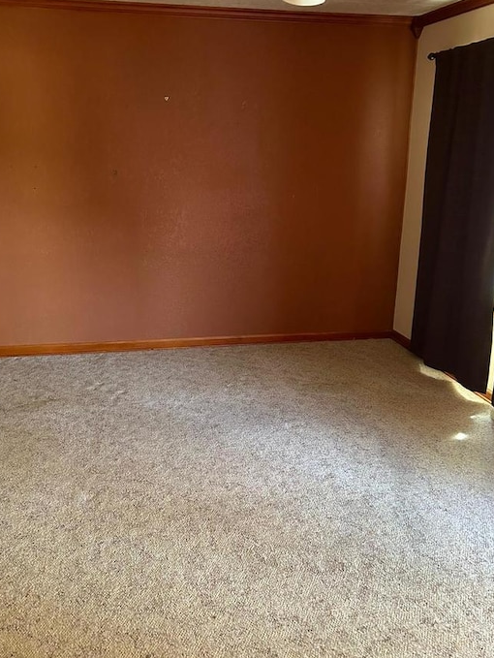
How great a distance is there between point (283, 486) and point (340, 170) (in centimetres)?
244

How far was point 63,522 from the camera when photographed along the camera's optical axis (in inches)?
91.9

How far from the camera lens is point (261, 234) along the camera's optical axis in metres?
4.24

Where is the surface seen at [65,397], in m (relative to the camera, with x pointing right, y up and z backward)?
(-1.05, -0.40, -3.45)

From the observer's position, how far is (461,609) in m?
1.97

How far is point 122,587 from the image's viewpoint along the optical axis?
2.01 meters

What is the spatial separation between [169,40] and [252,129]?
76cm

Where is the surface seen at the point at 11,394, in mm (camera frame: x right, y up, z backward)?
(-1374, -384, -3472)

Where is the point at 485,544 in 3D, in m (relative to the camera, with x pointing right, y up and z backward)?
(0.89, -0.80, -2.29)

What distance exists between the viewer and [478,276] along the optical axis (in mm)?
3409

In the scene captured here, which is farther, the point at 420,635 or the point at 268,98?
the point at 268,98

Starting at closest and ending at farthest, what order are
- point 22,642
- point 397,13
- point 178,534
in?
point 22,642 → point 178,534 → point 397,13

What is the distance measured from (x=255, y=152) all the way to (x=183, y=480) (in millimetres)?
2365

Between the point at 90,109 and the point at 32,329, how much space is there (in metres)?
1.51

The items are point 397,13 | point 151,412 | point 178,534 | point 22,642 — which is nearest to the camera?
point 22,642

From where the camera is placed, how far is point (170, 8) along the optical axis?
3.69 m

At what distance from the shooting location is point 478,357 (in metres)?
3.48

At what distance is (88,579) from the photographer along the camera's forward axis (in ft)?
6.69

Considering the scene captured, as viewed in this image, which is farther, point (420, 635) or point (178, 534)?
point (178, 534)

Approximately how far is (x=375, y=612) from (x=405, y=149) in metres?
3.26

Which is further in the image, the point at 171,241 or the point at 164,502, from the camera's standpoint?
the point at 171,241

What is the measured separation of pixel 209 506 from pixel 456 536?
0.96 m

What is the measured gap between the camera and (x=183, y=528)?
2.33 m
